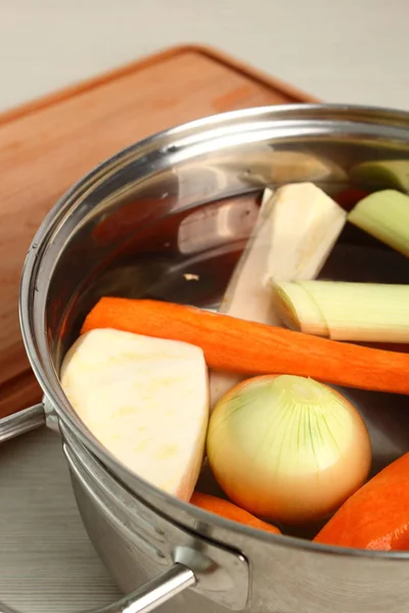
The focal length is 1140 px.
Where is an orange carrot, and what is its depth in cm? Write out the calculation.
Location: (230, 511)
Endpoints: (192, 496), (280, 532)
Span in the image = sqrt((280 - 192)^2 + (532 - 496)^2) = 95 px
Real span ≈ 4.2 cm
Distance from the camera = focal length * real span / span in the image = 1140 * 4.2 / 95 = 50.4 cm
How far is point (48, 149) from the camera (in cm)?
74.0
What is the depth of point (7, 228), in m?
0.683
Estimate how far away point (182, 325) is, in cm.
57.2
